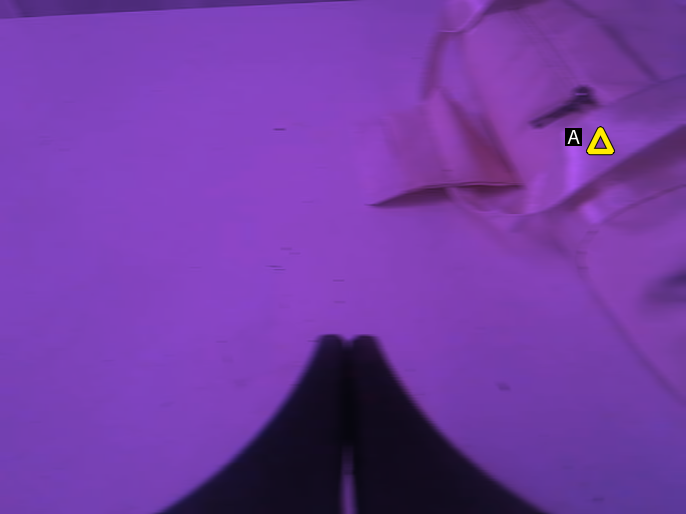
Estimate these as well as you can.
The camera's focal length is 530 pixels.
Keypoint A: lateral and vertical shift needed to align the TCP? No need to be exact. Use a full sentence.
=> The in-plane displacement between the gripper axis and keypoint A amounts to 13 centimetres right and 2 centimetres up.
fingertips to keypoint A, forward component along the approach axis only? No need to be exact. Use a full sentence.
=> Ignoring sideways offset, keypoint A is ahead of the fingertips along the tool axis by 16 centimetres.
